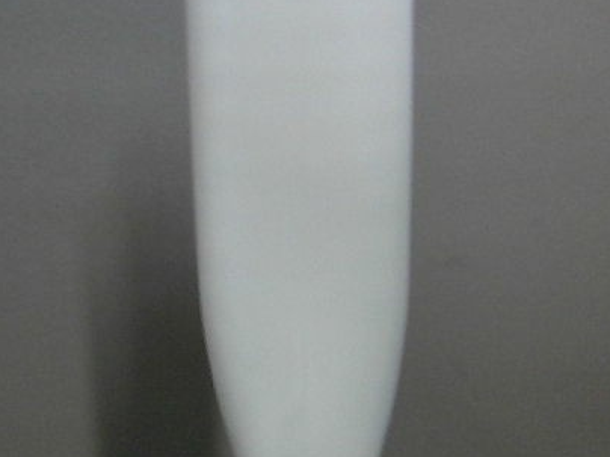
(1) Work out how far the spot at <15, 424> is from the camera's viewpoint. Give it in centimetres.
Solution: 31.8
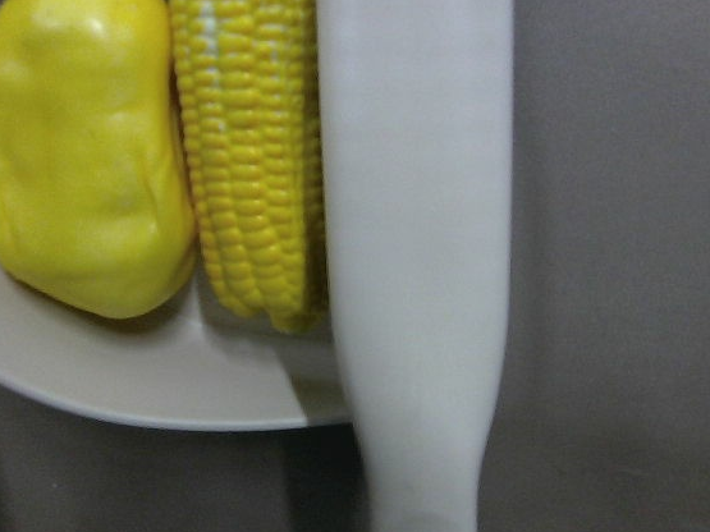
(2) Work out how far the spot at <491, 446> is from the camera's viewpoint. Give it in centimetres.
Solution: 21.9
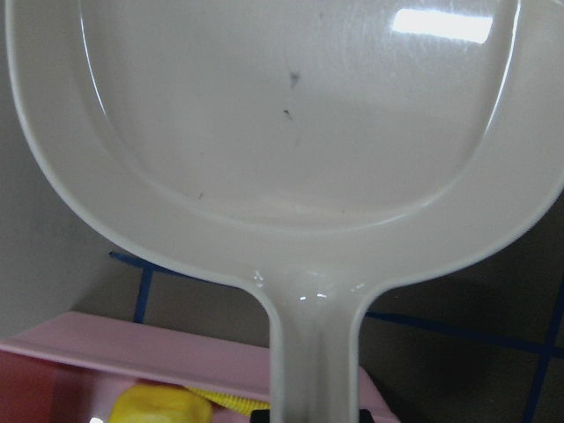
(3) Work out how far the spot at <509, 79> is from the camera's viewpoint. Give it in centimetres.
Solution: 18.2
